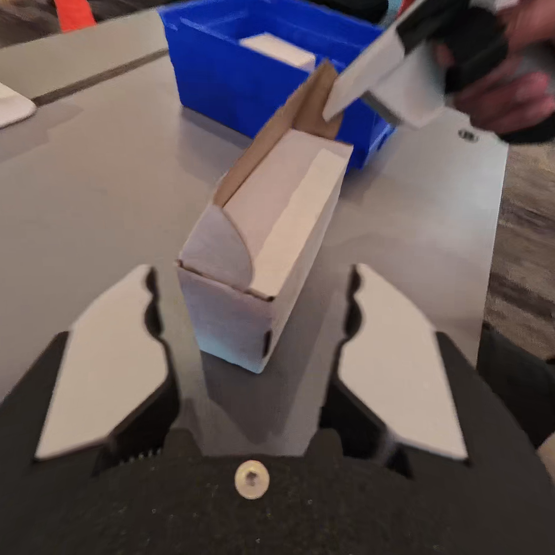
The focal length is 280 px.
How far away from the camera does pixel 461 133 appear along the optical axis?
19.40 inches

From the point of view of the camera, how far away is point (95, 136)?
0.339m

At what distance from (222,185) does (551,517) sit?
145 millimetres

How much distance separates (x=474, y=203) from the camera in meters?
0.388

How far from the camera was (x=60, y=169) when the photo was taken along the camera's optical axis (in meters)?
0.298

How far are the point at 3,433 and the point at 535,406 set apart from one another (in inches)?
17.15

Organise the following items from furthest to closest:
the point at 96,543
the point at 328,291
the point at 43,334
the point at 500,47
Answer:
the point at 328,291 → the point at 43,334 → the point at 500,47 → the point at 96,543

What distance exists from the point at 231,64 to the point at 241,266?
0.316 metres

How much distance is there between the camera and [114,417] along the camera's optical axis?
2.32 inches

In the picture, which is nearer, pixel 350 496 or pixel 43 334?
pixel 350 496

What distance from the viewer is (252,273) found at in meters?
0.126

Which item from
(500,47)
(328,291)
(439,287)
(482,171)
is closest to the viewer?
(500,47)

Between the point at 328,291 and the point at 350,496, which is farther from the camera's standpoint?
the point at 328,291

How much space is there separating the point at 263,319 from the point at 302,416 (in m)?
0.104

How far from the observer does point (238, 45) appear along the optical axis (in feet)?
1.008

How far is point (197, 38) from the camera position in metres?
0.326

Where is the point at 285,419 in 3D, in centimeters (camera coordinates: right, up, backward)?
(0.5, -10.2, -19.9)

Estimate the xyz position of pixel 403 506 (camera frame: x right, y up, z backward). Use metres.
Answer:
(0.020, -0.037, -0.047)

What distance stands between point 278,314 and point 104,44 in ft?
2.029

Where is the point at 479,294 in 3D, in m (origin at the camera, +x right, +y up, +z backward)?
(0.201, -0.019, -0.299)

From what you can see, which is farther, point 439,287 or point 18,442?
point 439,287

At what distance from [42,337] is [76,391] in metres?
0.187

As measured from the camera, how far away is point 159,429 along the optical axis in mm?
67
